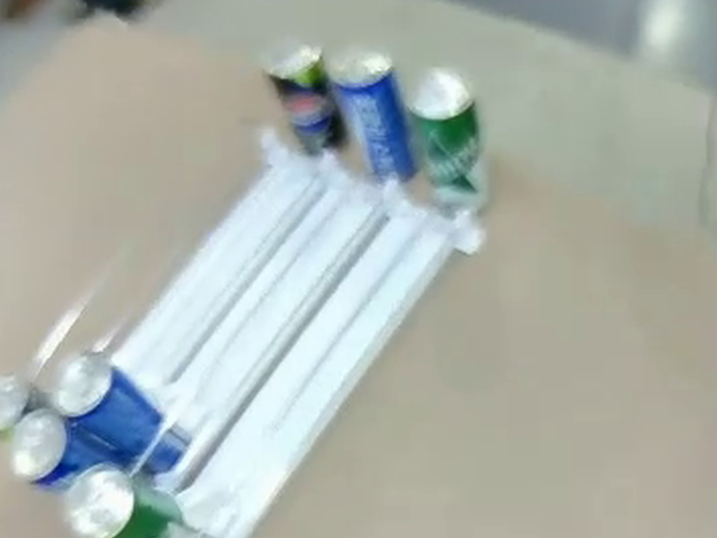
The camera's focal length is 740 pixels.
Trimming the picture from its right side, which would disappear sooner: the black can at (295, 69) or the green can at (443, 110)? -> the green can
To switch this shot from landscape to portrait, suppose you rotate it a quarter turn to the right, clockwise. Would the green can at (443, 110) then sit above or below the black can at (295, 69)? -> below
If the image is split into two equal columns numbered 0 and 1 from the right, which holds the Pepsi can at (93, 393), column 0 or column 1? -> column 1
